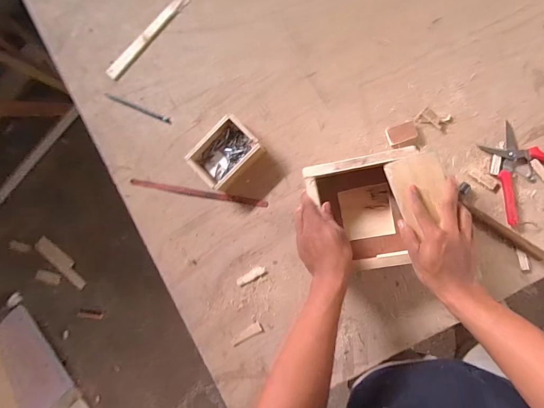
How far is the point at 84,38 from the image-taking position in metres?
0.75

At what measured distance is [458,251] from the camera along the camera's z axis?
1.467 feet

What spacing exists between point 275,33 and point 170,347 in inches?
57.56

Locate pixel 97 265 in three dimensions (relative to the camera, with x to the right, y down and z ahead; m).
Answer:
(-0.863, 0.305, 1.684)

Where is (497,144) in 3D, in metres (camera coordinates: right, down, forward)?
(0.417, -0.111, 0.545)

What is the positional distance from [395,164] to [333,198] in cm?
13.2

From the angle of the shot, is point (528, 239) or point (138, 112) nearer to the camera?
point (528, 239)

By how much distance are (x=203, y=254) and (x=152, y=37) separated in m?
0.48

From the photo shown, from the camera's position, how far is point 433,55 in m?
0.60

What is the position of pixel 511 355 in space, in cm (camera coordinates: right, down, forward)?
(28.7, 18.0, 35.2)

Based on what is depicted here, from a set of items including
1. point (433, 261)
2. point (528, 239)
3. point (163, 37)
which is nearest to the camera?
point (433, 261)

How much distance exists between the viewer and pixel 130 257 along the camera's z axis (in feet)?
5.73

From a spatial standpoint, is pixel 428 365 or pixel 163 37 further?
pixel 163 37

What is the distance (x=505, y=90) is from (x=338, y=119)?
319mm

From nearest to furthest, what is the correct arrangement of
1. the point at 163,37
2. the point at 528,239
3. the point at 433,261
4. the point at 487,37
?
the point at 433,261
the point at 528,239
the point at 487,37
the point at 163,37

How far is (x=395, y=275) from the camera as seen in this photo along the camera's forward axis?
1.916 feet

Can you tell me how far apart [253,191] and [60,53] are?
0.53 metres

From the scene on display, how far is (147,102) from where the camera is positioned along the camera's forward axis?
0.71 meters

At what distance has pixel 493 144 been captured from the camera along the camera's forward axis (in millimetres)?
547

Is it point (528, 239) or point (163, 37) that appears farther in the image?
point (163, 37)

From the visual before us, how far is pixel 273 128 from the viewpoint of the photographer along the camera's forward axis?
0.64m

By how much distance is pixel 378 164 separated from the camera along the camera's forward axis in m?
0.54

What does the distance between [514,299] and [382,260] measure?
1.03 metres
